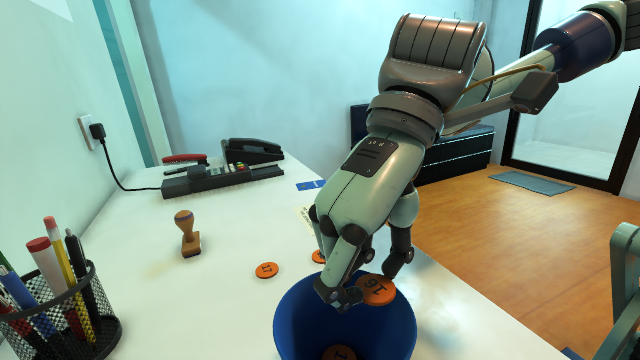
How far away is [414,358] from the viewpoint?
0.277 metres

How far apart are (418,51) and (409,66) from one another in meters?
0.014

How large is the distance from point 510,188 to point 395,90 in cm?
301.9

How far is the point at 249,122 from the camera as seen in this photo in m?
2.371

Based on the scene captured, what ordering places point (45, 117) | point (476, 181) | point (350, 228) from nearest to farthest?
point (350, 228), point (45, 117), point (476, 181)

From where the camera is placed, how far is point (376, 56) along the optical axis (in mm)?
2668

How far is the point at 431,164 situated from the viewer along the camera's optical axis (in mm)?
2743

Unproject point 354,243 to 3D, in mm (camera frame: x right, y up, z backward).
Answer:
(23, -43, -181)

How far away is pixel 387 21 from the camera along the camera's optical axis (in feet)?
8.538

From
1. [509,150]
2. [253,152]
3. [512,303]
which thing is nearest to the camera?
[253,152]

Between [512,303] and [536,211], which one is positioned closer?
[512,303]

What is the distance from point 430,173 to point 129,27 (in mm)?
2751

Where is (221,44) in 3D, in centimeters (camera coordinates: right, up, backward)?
(-77.1, 106.0, -210.6)

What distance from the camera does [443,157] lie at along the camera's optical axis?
2805mm

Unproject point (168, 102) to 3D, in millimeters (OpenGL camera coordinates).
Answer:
(-1172, 599, -2082)

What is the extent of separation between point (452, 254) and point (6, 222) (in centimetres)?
196.5

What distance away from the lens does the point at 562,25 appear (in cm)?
47.3

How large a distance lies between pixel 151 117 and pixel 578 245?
3.024 meters

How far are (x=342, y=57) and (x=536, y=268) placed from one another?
2.200 meters

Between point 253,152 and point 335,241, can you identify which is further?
point 253,152

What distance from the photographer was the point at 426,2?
2708 mm

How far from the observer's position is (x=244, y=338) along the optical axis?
1.023ft

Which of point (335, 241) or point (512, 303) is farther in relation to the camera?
point (512, 303)
